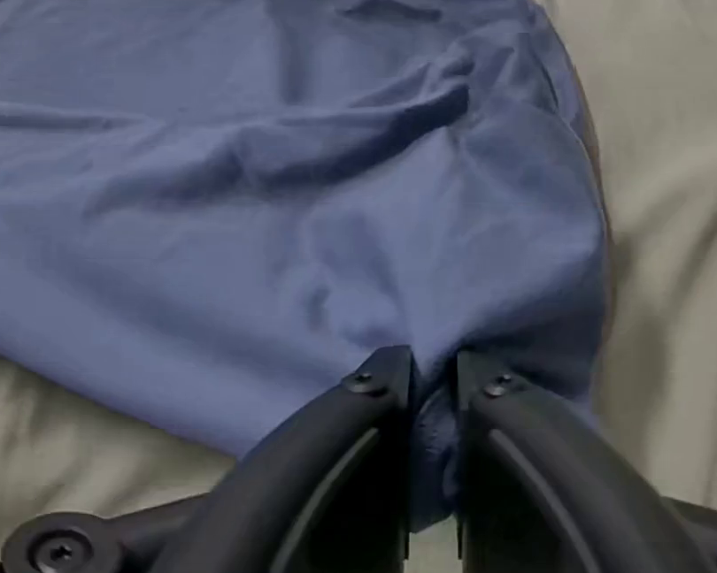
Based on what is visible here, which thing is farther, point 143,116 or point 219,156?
point 143,116

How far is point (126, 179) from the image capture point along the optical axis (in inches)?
8.52

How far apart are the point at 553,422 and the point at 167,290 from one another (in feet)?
0.544

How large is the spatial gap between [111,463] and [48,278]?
8.4 centimetres

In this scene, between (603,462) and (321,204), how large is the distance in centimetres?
17.3

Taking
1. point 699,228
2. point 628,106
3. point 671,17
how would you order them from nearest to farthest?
point 699,228
point 628,106
point 671,17

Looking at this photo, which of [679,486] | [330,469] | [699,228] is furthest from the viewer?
[699,228]

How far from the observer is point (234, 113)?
0.239 m

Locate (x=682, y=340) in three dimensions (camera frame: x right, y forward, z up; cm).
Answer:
(15.3, 21.3, -3.5)

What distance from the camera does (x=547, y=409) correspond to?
0.083m

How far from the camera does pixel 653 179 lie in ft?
0.794

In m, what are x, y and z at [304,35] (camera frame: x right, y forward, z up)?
(-0.034, 0.262, 0.140)

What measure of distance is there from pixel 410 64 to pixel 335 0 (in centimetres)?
7.4

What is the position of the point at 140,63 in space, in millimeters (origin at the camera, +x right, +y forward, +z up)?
(-133, 261, 122)

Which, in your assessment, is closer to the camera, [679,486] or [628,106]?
[679,486]

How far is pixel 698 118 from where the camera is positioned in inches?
10.10

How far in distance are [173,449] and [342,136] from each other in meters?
0.157

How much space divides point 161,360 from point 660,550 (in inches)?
7.26

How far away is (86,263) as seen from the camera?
206mm

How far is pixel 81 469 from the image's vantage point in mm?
201

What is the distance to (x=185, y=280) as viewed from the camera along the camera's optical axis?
0.671 ft

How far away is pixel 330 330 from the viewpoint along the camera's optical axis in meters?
0.195

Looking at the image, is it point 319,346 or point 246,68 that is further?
point 246,68
